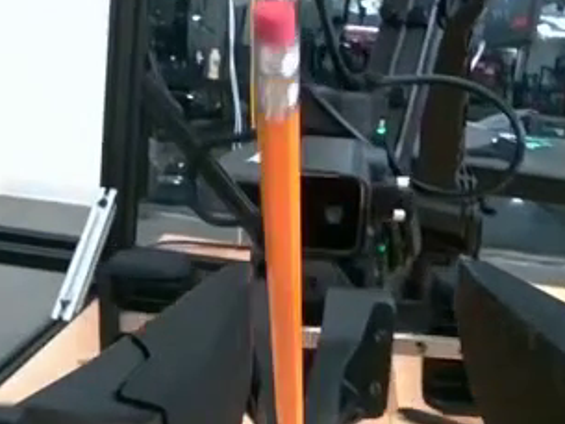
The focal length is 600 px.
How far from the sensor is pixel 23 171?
3.321m

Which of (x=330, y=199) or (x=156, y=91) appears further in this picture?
(x=156, y=91)

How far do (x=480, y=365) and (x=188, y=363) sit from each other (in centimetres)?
4.9

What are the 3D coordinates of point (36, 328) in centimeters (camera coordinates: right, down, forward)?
(-23.0, 10.9, 57.6)

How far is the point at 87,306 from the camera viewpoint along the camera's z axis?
628 millimetres

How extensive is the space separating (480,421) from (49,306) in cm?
42.5

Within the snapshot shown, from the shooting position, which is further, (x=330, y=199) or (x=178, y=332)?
(x=330, y=199)

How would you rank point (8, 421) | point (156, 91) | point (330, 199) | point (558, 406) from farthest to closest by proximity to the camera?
point (156, 91), point (330, 199), point (558, 406), point (8, 421)

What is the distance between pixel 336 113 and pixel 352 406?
143 mm

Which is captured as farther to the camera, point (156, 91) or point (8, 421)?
point (156, 91)

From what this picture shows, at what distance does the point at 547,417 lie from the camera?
0.074 metres

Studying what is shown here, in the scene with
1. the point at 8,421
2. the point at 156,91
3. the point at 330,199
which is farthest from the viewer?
the point at 156,91

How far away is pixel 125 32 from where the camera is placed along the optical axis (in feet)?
2.044

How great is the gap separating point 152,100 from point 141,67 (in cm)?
3.6

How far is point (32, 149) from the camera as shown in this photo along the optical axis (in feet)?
10.787

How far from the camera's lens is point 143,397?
62mm

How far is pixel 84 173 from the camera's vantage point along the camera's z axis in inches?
131.66

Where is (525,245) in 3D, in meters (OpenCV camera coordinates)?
(1.388, 0.189, 3.390)

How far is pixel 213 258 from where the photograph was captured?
74.3 cm

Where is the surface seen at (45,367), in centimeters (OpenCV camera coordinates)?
(-19.6, 12.9, 51.3)

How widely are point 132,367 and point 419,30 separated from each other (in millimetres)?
385

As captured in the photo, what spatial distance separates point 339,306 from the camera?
9.45 inches

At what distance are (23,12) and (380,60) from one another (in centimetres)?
312.5
